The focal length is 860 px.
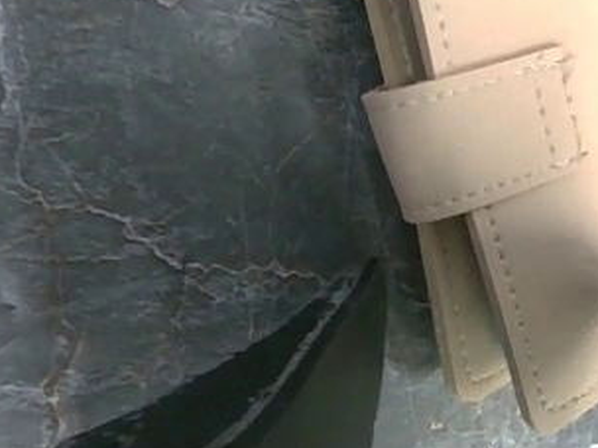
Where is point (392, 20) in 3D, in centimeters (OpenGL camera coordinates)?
(1.5, 3.2, -13.3)

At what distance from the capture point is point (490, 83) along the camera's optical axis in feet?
0.431

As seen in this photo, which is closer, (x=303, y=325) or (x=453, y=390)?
(x=303, y=325)

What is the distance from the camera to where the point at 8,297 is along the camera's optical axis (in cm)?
13.7

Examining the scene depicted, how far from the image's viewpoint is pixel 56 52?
0.136 meters

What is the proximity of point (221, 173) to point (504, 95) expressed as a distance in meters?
0.048

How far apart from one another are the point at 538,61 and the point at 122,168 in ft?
0.220

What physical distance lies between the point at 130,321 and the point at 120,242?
12mm

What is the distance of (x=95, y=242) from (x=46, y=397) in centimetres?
2.4

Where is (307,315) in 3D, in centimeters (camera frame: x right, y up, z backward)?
(0.2, -1.2, -12.0)

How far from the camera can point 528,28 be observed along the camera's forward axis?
0.444 feet

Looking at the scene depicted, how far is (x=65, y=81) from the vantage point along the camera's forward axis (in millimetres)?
137

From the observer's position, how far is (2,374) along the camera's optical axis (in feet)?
0.453

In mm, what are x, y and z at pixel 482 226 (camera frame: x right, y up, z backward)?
(29, -1, -133)

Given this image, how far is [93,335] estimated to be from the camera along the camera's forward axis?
5.57 inches

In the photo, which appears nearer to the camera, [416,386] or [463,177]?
[463,177]

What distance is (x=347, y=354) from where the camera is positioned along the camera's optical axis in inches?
4.55

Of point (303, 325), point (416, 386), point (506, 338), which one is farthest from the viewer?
point (416, 386)

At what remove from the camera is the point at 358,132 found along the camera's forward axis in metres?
0.153

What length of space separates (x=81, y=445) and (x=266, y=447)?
0.053ft

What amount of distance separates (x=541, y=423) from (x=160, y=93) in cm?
8.2

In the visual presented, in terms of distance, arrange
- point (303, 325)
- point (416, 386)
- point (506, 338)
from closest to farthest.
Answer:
point (303, 325) → point (506, 338) → point (416, 386)
